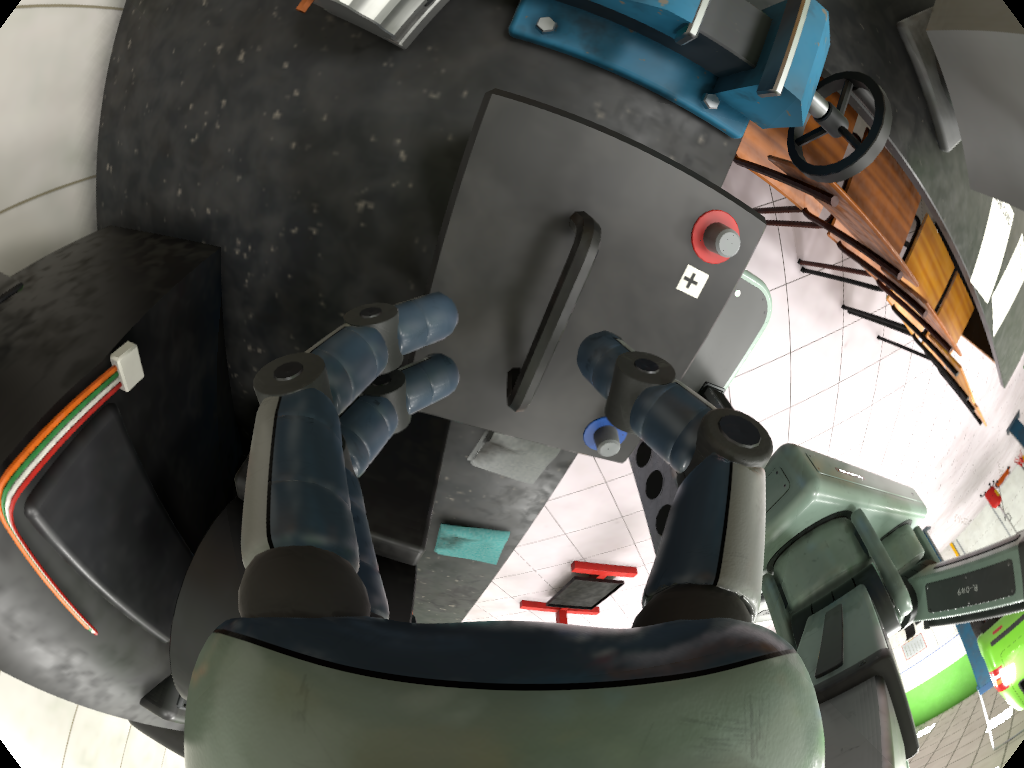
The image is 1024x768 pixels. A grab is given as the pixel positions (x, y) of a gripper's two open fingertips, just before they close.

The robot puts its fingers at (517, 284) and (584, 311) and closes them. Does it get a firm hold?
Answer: Yes

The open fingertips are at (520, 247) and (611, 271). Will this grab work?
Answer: Yes

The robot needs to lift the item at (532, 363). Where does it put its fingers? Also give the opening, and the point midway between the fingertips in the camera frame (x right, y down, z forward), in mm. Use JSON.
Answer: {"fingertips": [[518, 296], [576, 316]], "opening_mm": 33, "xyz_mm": [19, -41, 196]}

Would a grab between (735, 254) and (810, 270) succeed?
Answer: No

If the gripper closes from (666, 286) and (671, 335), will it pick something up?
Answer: No

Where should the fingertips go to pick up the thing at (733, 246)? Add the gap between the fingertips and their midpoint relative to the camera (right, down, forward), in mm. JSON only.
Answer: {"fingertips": [[702, 267], [728, 206]], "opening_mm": 38, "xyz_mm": [112, -81, 175]}

